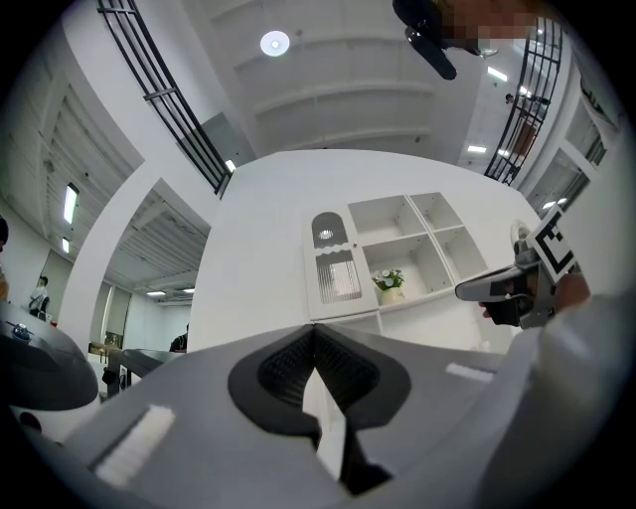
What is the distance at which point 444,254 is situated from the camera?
33.90 inches

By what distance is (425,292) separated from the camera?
78.0 centimetres

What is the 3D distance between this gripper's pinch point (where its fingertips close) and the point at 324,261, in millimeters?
627

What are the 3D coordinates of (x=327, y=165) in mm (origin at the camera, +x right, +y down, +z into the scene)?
(134, -1033, 1617)

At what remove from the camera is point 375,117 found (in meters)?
3.312

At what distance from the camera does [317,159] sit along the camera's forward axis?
68.69 inches

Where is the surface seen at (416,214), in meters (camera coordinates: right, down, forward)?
(0.605, -0.234, 0.788)

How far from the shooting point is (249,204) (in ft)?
5.048

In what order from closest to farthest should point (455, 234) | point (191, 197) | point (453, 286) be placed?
1. point (453, 286)
2. point (455, 234)
3. point (191, 197)

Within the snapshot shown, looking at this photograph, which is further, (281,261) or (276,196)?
(276,196)

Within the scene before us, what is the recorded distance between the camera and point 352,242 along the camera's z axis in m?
0.758

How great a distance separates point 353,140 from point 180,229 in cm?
492.8

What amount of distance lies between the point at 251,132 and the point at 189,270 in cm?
363.4

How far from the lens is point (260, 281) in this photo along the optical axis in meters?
1.031

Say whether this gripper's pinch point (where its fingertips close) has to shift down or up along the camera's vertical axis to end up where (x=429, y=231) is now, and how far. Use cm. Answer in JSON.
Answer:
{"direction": "up", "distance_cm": 17.7}

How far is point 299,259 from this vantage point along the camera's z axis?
105.1 centimetres

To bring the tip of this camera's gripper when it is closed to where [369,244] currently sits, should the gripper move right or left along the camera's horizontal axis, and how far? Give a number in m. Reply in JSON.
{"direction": "right", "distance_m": 0.266}

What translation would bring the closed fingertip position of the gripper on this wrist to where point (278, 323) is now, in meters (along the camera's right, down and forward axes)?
(-0.239, 0.384, 0.755)

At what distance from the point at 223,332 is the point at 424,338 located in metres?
1.304

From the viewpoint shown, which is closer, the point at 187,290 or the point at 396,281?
the point at 396,281

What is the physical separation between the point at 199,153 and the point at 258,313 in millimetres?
2280

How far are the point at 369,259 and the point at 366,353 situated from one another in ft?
2.856

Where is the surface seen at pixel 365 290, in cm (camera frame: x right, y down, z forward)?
(21.4, 16.4, 62.5)

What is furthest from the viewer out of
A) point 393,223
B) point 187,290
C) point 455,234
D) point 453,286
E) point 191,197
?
point 187,290

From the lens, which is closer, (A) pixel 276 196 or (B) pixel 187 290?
(A) pixel 276 196

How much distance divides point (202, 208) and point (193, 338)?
133.1 cm

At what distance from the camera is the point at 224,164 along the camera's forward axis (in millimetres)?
2101
